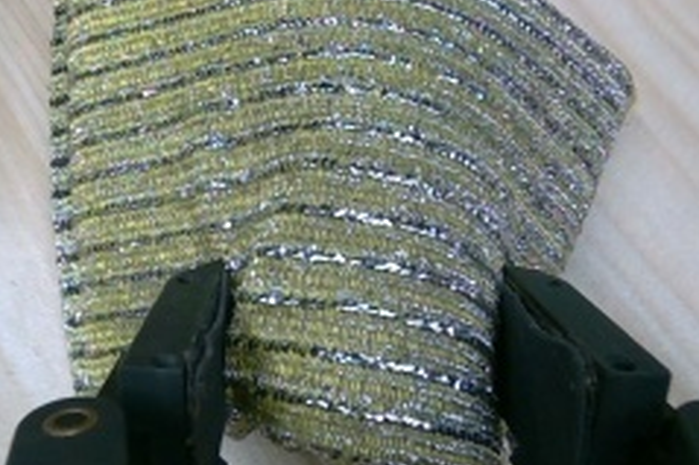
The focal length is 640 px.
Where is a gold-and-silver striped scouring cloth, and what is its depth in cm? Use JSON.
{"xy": [340, 109], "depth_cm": 9.4}
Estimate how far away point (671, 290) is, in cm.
13.0
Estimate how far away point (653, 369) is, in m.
0.069
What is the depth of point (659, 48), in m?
0.142
